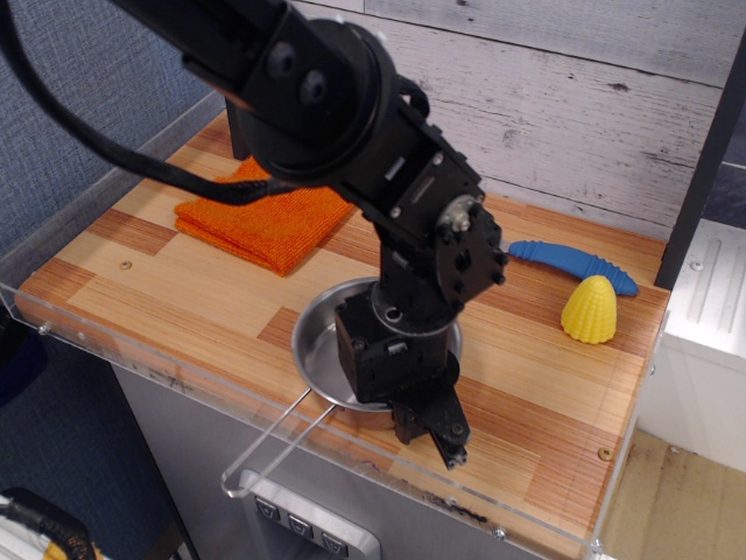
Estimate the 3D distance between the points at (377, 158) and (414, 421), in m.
0.17
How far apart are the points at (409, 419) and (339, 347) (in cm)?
5.2
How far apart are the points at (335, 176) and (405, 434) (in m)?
0.21
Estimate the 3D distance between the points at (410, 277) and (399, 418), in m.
0.10
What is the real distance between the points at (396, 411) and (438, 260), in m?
0.12
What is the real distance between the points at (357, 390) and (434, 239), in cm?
10.2
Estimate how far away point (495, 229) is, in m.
0.29
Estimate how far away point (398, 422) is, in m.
0.37
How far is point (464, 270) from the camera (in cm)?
28.3
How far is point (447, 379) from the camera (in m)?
0.34
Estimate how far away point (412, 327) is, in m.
0.30
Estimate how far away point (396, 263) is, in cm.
28.9
